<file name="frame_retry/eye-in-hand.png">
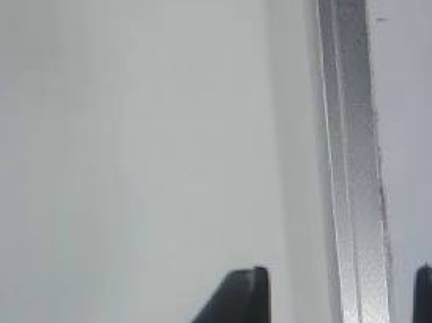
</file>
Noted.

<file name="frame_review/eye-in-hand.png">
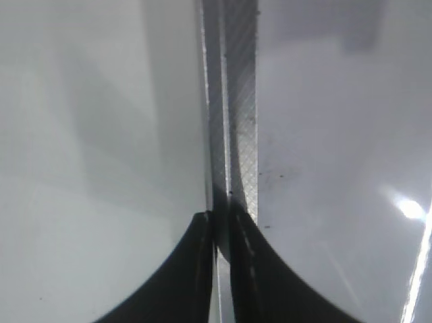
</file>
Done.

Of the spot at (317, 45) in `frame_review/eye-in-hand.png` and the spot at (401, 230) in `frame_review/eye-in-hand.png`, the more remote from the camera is the spot at (401, 230) in `frame_review/eye-in-hand.png`.
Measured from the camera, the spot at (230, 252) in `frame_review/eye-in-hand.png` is 10.9 centimetres away.
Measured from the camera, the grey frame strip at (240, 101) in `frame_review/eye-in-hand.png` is 11.1 centimetres away.
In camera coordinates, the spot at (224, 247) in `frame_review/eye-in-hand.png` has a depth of 12.5 centimetres.
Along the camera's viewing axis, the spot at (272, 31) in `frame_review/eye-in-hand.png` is 10.6 centimetres out.
